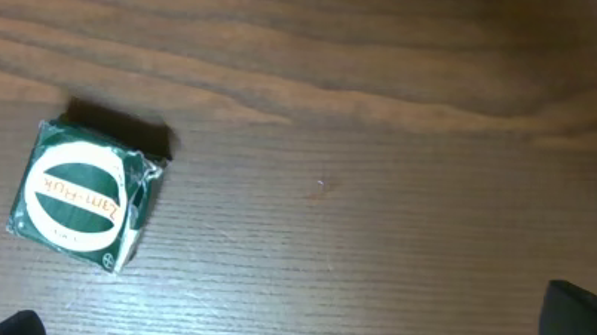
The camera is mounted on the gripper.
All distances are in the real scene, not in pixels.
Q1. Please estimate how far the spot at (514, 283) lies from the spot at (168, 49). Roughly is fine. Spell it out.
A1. two hundred forty-one millimetres

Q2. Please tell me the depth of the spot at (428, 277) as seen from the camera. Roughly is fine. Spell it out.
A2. two hundred eighty-five millimetres

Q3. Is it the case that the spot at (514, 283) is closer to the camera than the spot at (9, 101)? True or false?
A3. false

